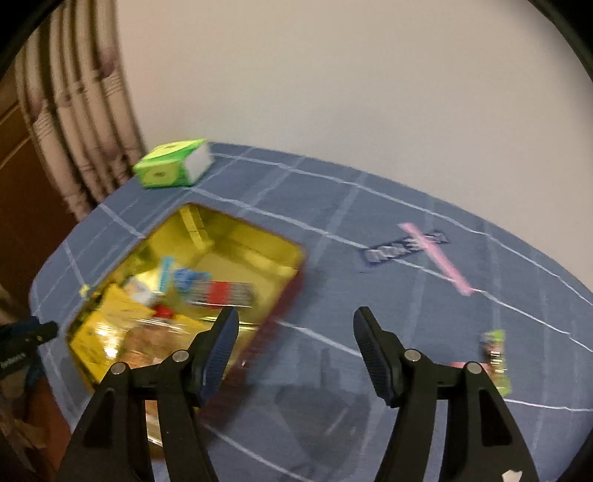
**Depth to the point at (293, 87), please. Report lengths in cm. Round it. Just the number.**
33

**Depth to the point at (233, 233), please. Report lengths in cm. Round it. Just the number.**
26

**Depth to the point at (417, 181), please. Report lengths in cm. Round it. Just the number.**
34

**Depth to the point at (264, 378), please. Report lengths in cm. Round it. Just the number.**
18

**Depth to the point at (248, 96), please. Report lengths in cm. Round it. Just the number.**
38

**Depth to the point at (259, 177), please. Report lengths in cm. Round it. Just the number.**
38

